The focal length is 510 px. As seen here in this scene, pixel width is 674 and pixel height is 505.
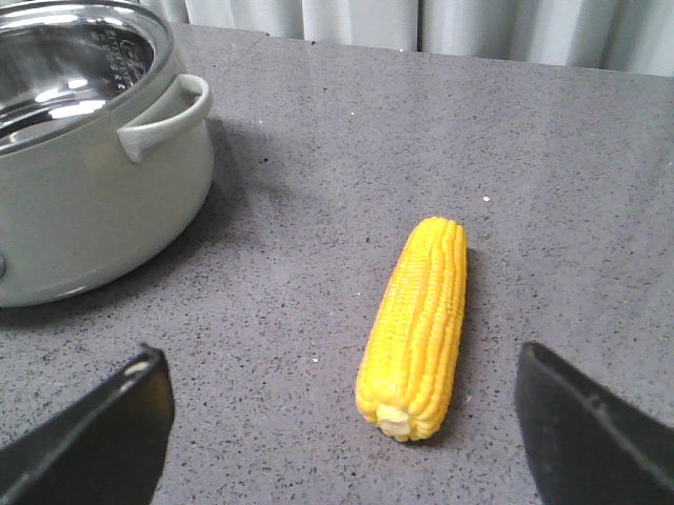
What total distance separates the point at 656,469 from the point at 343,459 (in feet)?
0.779

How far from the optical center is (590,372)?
0.311 meters

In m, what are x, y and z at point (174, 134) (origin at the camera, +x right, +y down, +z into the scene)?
(-0.103, -0.067, 0.321)

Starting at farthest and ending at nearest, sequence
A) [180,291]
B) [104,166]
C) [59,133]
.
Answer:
[180,291]
[104,166]
[59,133]

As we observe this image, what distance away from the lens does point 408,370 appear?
0.267 metres

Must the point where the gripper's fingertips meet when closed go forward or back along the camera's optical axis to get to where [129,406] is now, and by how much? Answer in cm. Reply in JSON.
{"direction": "back", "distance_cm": 2.2}

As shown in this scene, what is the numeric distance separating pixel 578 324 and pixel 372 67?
0.386 m

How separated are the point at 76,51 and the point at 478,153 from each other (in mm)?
364

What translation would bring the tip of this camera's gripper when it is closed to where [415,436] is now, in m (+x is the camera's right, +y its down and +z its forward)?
(0.039, 0.071, 0.157)

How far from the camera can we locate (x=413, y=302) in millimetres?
297

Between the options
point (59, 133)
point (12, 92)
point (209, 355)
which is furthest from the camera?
point (12, 92)

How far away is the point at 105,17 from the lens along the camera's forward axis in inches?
16.66

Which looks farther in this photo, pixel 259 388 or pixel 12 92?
pixel 12 92

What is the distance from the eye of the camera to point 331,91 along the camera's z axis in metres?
0.569

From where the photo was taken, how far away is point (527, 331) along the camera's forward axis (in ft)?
1.096

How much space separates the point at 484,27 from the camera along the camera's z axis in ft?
1.988

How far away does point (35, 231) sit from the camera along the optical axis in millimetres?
311

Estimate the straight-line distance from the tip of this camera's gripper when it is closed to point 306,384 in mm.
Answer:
209

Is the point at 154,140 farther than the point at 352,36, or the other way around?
the point at 352,36

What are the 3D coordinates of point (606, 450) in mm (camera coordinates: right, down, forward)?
(40, 32, 79)

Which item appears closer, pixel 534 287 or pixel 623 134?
pixel 534 287

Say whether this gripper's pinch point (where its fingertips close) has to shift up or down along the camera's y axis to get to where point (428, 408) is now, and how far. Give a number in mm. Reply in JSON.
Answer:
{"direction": "down", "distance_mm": 53}

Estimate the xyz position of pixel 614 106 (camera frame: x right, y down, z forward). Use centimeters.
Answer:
(26.7, -13.2, 50.9)

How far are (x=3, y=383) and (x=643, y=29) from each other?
66.8cm

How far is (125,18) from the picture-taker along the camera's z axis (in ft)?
1.354

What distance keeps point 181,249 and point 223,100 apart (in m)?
0.229

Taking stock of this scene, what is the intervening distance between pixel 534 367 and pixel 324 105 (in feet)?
1.576
